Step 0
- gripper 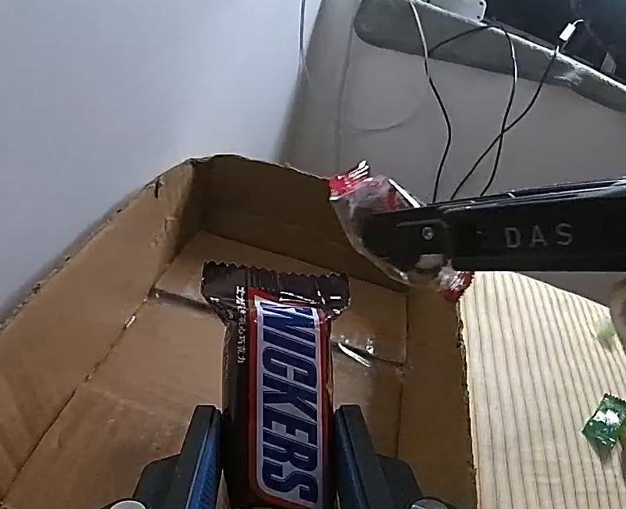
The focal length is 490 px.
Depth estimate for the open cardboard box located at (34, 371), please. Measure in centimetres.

16.7

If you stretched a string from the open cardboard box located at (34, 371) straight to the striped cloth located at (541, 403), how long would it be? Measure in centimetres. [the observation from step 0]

28.3

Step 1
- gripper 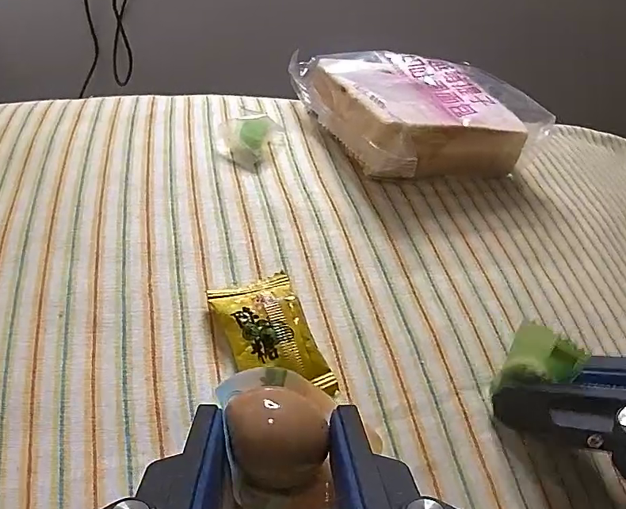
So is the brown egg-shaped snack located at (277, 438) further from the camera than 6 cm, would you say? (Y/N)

Y

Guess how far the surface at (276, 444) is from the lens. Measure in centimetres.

10.8

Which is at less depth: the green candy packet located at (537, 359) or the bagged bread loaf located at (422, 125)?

green candy packet

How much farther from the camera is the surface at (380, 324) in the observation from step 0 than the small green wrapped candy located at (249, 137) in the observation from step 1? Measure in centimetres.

8.2

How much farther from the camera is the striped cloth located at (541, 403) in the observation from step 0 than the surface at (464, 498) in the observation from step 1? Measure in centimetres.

15.2

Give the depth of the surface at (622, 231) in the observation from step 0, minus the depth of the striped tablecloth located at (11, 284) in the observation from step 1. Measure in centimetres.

-3.9

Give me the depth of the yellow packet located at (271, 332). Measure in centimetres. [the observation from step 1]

14.0

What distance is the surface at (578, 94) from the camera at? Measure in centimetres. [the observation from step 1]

67.6

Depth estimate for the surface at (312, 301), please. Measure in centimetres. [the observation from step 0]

13.0

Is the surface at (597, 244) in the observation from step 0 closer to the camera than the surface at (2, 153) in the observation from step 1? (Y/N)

Y

